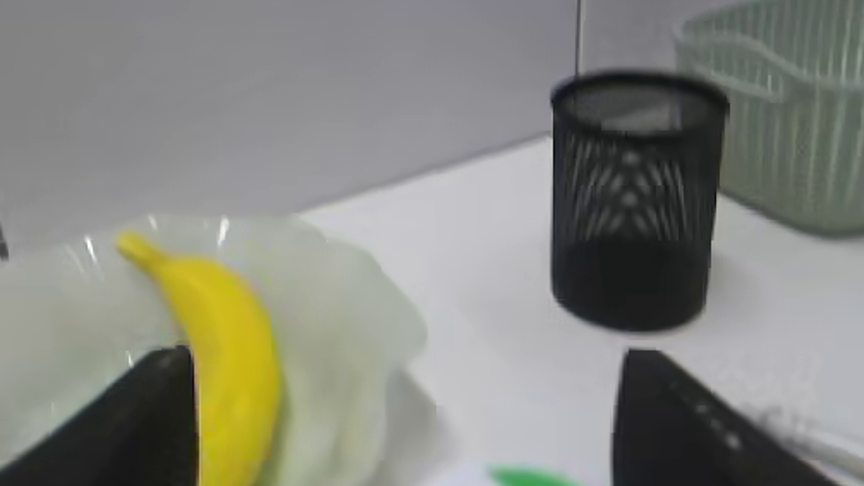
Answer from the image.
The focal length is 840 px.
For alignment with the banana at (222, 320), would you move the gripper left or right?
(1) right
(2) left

(2) left

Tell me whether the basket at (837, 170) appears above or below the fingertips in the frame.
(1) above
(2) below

(1) above

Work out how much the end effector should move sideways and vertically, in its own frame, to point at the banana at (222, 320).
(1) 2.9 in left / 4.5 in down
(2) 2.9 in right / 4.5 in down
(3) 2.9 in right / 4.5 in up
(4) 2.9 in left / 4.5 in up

(1) 2.9 in left / 4.5 in down

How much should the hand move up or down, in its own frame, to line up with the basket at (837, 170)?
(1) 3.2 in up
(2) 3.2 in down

(2) 3.2 in down

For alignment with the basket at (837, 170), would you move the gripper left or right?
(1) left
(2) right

(2) right

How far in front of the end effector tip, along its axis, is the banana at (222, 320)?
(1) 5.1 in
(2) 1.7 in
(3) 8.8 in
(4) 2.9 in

(3) 8.8 in

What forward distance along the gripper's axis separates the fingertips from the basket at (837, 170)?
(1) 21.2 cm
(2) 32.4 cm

(2) 32.4 cm

